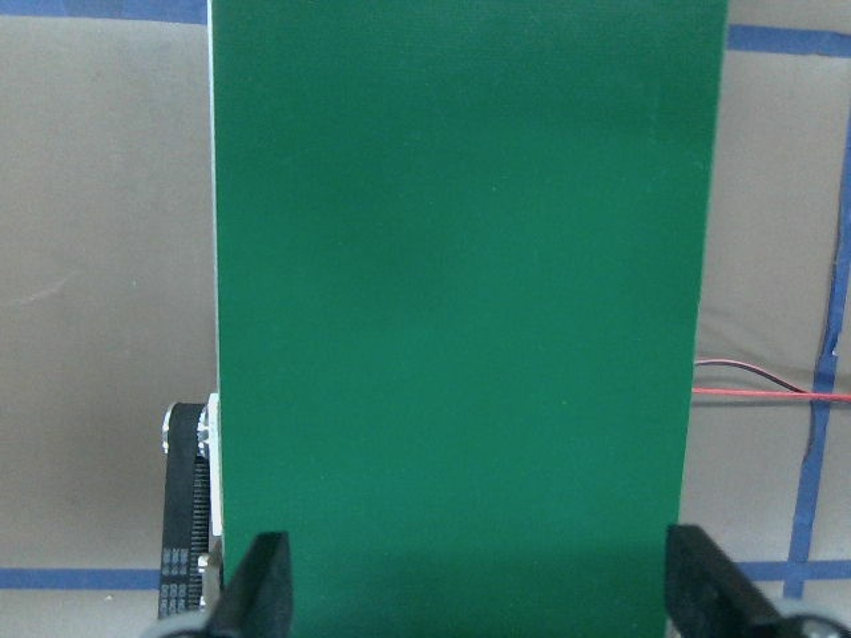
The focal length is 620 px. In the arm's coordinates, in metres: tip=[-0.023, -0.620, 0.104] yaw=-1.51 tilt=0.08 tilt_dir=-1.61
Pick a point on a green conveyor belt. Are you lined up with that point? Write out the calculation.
Green conveyor belt: at (462, 186)
Where the gripper would land: (455, 483)
Gap right in the picture ≈ 0.004 m
Gap up in the picture ≈ 0.094 m
Picture right, in the arm's axes = (cos(yaw), sin(yaw)) = (cos(-1.51), sin(-1.51)) = (0.061, -0.998)
Picture up, in the arm's axes = (-sin(yaw), cos(yaw)) = (0.998, 0.061)
Move = gap right × picture right + gap up × picture up = 0.004 × (0.061, -0.998) + 0.094 × (0.998, 0.061) = (0.094, 0.002) m
Target = tip + move = (-0.023, -0.620) + (0.094, 0.002) = (0.071, -0.618) m
Length of the move = √(0.094² + 0.002²) = 0.094 m
Lined up (within 0.02 m)? 0.094 ≥ 0.02, so no
